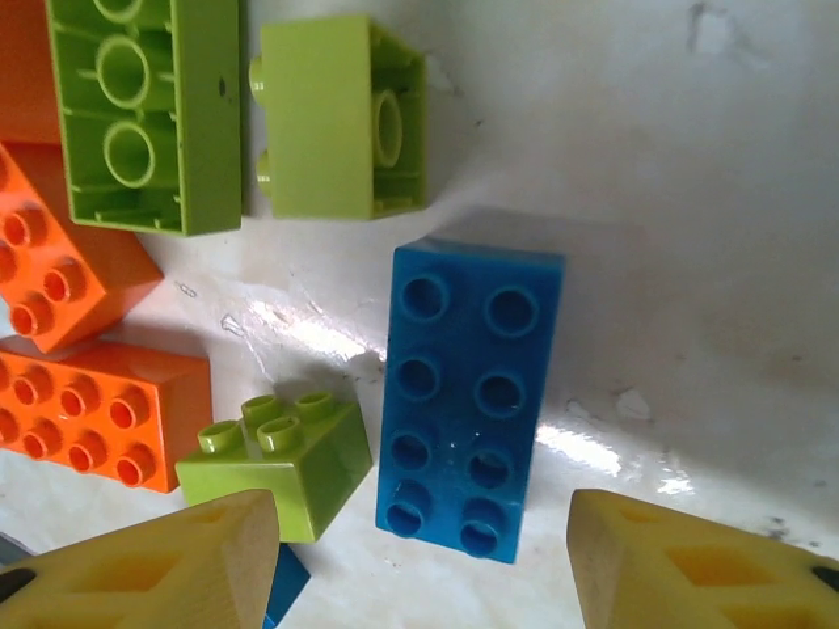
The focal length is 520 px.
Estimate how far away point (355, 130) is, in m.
0.082
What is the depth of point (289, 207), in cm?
8.9
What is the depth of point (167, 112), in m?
0.109
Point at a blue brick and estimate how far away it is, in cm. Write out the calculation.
Position in the image: (466, 395)
Endpoints: (384, 391), (539, 409)
Size in the image = √((539 − 384)² + (409 − 391)²) = 156 px
True size ≈ 3.1 cm
Depth = focal length × true size ÷ size in the image = 520 × 3.1 ÷ 156 = 10.3 cm
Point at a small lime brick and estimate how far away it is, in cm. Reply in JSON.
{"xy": [278, 461], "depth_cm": 10.5}
